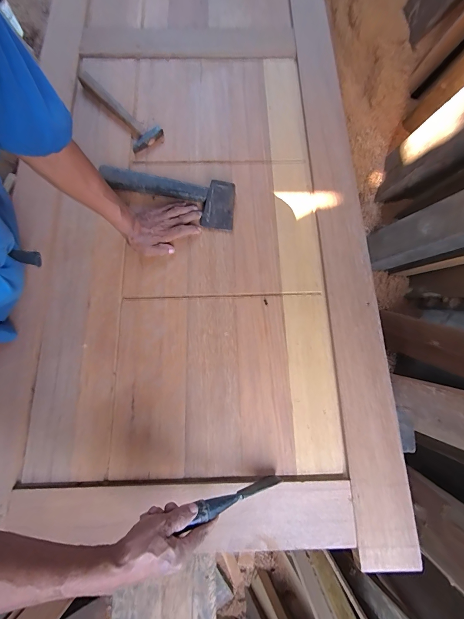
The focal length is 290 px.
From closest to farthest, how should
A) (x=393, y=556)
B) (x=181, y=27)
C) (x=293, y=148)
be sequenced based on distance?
1. (x=393, y=556)
2. (x=293, y=148)
3. (x=181, y=27)

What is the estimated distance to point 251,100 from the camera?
793mm

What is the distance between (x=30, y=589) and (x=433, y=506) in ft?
2.18

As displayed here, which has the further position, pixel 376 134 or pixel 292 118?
pixel 376 134

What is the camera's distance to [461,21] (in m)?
0.75

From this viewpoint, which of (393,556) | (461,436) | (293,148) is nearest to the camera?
(393,556)

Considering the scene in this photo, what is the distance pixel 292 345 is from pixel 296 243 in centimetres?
24.1

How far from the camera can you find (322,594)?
70.2 centimetres

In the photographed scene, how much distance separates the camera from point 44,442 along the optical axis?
0.56m

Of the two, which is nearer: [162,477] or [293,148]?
[162,477]

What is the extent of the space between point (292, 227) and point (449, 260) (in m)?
0.37

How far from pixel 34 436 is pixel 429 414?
31.04 inches

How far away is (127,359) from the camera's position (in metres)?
0.61

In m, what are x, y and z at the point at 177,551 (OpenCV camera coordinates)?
(-0.074, 0.324, 0.395)

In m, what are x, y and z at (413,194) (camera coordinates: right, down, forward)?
(0.524, -0.332, 0.851)

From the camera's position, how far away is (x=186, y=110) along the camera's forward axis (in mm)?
778

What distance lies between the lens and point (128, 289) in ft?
2.11

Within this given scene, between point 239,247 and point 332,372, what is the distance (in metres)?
0.34

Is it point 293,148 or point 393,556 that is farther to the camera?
point 293,148

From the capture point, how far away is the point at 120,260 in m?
0.66

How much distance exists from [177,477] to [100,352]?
289mm

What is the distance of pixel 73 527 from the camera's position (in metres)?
0.50

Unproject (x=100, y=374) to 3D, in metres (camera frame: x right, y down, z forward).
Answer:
(-0.267, 0.131, 0.596)
